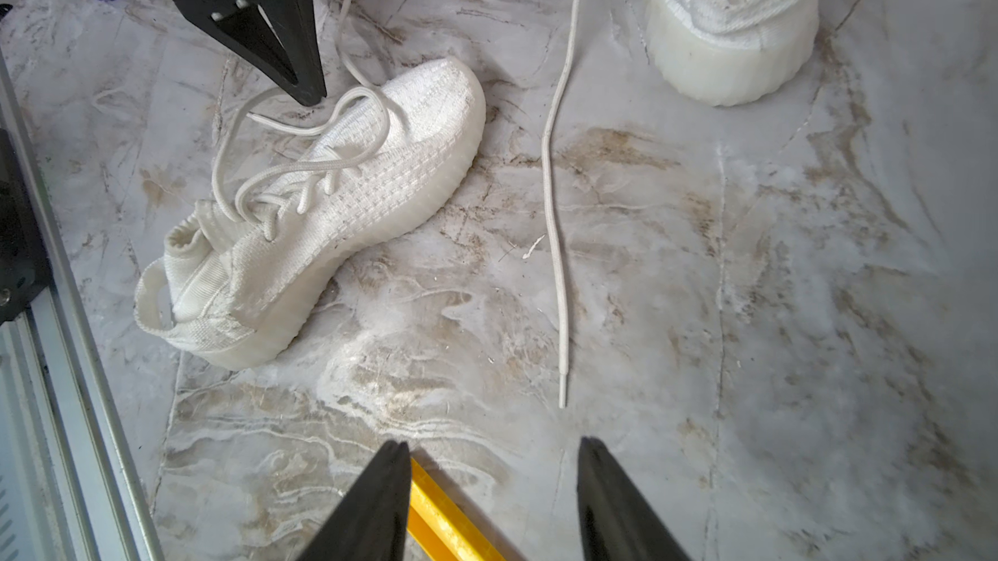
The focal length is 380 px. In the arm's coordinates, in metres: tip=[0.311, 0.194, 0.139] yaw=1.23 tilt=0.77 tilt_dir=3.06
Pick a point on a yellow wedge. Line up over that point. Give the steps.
Yellow wedge: at (446, 515)
Where the gripper would land: (548, 403)
Error right in the picture ≈ -0.054 m
Error up in the picture ≈ -0.051 m
Picture right, in the arm's axes = (cos(yaw), sin(yaw)) = (cos(1.23), sin(1.23)) = (0.334, 0.942)
Picture up, in the arm's axes = (-sin(yaw), cos(yaw)) = (-0.942, 0.334)
Move = error right × picture right + error up × picture up = -0.054 × (0.334, 0.942) + (-0.051) × (-0.942, 0.334) = (0.030, -0.068) m
Target = tip + move = (0.311, 0.194) + (0.030, -0.068) = (0.341, 0.126) m
Length of the move = √(0.030² + (-0.068)²) = 0.074 m
Already lined up (within 0.02 m)? 0.074 ≥ 0.02, so no
